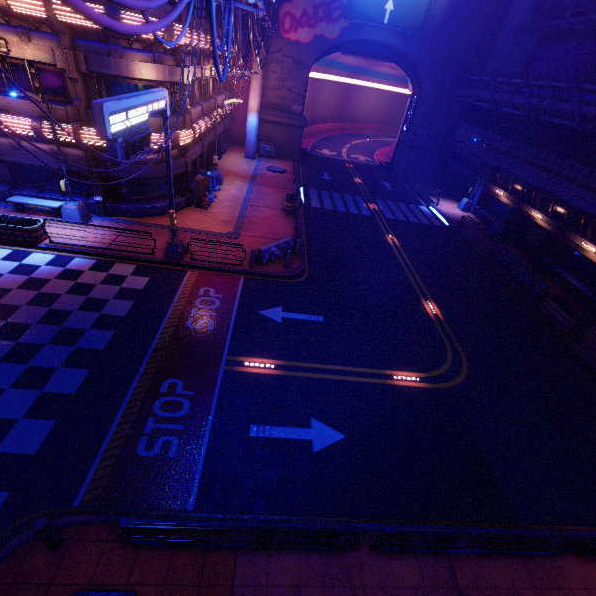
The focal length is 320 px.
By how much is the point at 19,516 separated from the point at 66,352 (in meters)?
5.00

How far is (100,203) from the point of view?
17.9 metres

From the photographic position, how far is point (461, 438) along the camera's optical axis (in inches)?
414

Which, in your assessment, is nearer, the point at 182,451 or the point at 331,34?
the point at 182,451

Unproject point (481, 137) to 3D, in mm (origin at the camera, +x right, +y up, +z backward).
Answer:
(17603, 15390, -30328)

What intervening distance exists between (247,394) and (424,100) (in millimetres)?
38161

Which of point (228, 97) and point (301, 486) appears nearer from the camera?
point (301, 486)

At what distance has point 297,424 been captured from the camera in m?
10.0

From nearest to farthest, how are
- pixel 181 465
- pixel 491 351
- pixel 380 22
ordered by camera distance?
pixel 181 465 → pixel 491 351 → pixel 380 22

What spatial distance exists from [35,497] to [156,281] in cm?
899

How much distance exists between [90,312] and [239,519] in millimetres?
9482

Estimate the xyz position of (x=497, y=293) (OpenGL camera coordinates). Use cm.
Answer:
(1187, 28, -1889)

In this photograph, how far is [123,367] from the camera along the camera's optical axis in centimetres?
1071

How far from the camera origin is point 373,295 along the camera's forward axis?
16601 mm

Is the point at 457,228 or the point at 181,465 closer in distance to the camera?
the point at 181,465

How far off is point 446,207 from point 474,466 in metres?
26.8

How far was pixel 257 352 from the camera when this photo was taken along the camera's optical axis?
1217cm

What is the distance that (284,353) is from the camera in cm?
1234

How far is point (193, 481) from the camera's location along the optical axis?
8.28 meters

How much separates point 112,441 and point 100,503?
154 centimetres

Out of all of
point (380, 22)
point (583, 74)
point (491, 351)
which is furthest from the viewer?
point (380, 22)

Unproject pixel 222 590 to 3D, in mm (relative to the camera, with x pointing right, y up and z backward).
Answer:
(-1527, -5934, -6571)

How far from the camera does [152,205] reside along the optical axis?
19.1 metres
